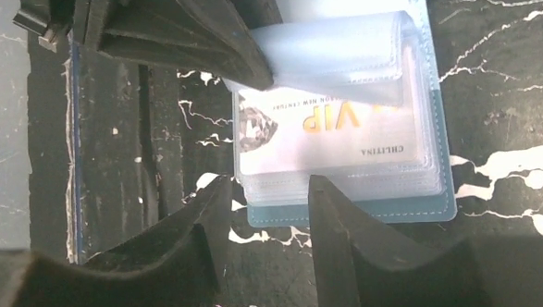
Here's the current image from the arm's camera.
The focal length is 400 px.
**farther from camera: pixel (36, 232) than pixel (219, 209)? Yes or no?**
yes

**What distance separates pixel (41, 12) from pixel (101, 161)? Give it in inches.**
6.6 in

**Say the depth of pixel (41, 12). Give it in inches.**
5.4 in

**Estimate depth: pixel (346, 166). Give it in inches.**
7.0 in

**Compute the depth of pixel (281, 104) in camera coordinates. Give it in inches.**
7.7 in

